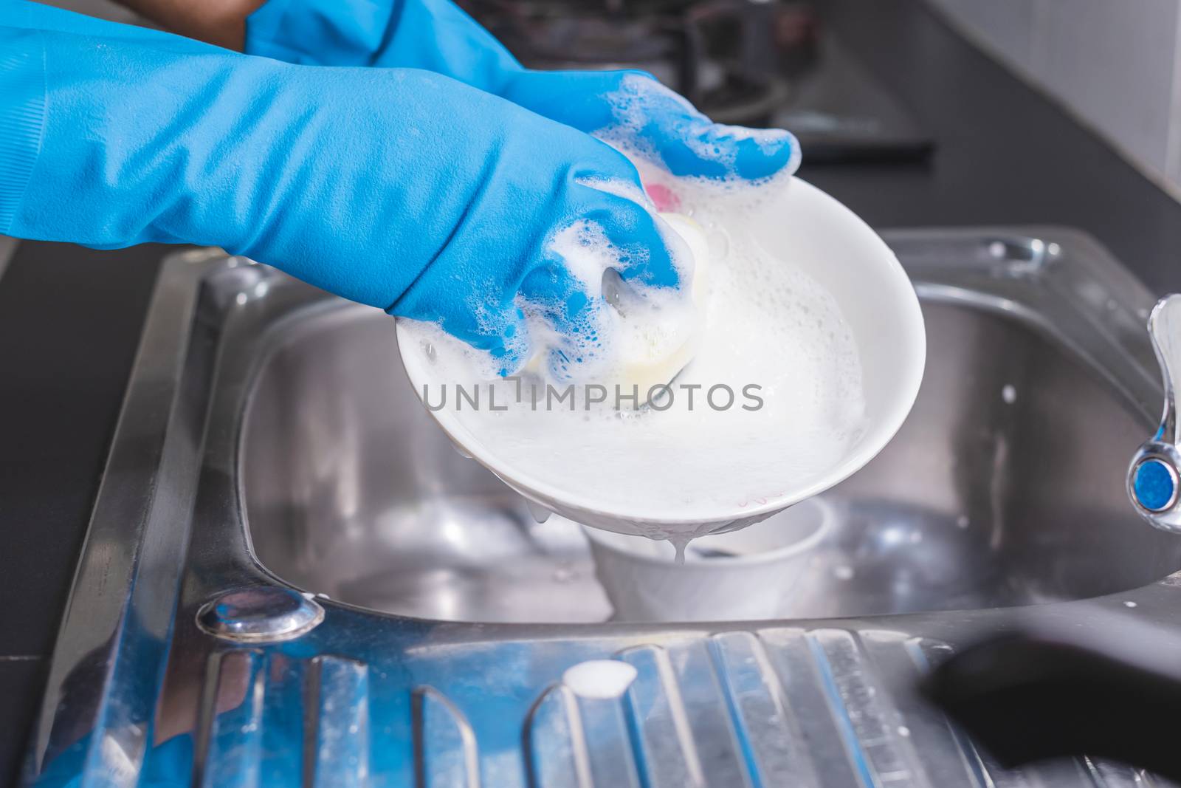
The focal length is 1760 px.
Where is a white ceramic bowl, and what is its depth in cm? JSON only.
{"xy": [869, 327], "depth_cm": 65.7}
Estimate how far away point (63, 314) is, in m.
0.812
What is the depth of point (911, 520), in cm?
83.4
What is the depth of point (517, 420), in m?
0.649
